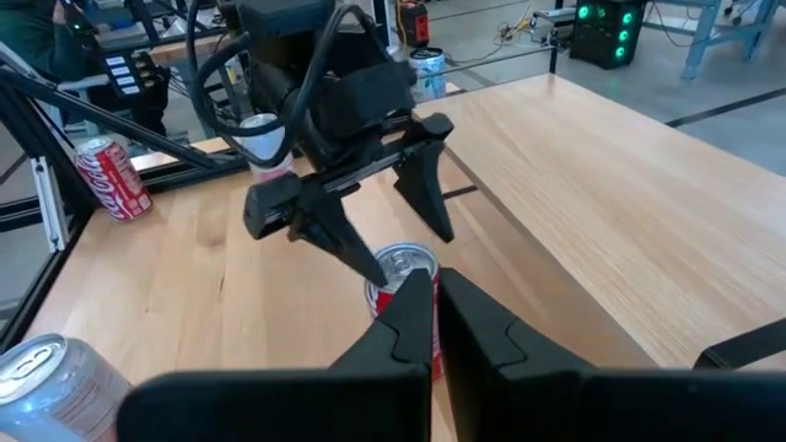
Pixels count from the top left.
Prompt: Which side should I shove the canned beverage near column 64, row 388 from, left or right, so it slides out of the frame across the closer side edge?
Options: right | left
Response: right

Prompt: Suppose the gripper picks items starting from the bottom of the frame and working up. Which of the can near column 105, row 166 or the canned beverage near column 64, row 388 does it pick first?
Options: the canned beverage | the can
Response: the canned beverage

